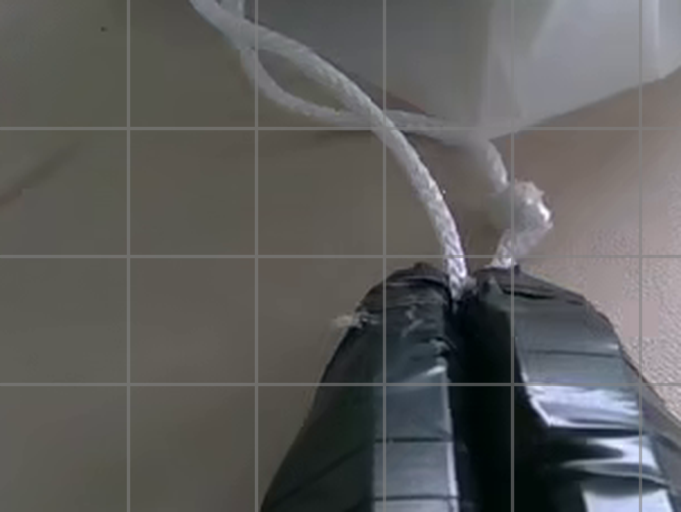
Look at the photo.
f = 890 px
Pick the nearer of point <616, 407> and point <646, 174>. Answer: point <616, 407>
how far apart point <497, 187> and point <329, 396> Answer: 0.05 m
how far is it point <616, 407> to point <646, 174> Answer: 0.07 m
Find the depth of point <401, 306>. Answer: 0.08 m
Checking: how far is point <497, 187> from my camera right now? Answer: 0.11 m
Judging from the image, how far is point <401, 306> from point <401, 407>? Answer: 0.02 m
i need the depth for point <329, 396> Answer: 0.07 m
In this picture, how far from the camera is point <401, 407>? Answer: 0.07 m
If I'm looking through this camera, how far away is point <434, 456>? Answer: 0.06 m
